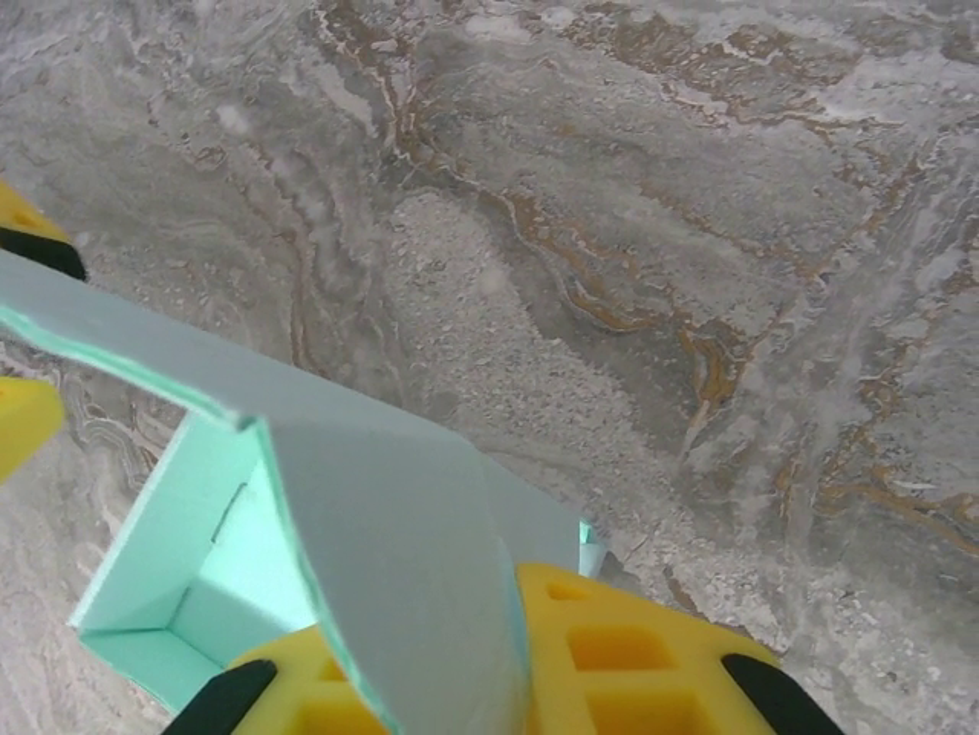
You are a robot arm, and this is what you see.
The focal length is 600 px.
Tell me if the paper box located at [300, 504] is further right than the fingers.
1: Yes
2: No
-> 2: No
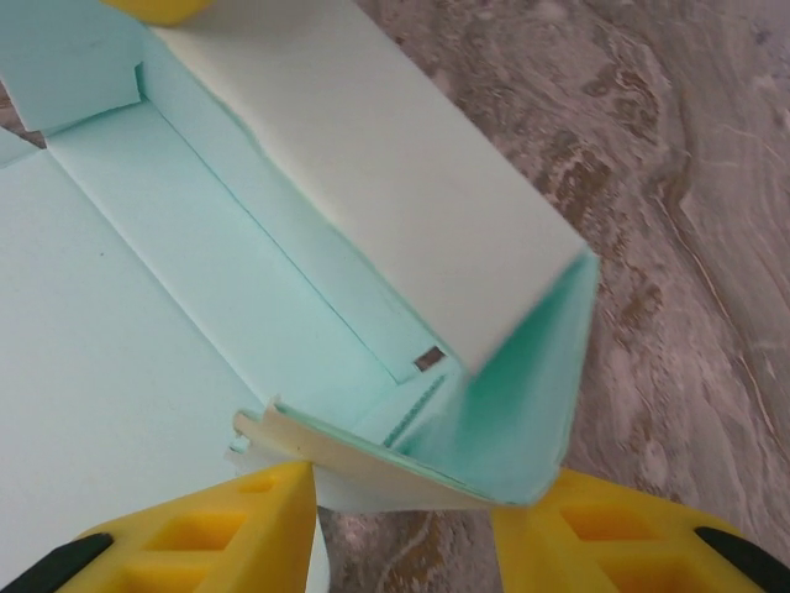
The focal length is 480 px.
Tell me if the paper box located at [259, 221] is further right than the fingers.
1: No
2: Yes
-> 1: No
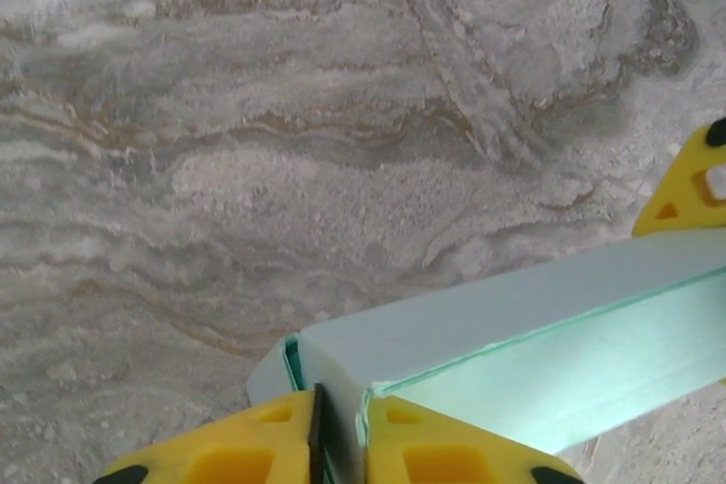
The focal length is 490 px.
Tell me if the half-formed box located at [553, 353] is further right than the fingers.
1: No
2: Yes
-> 2: Yes
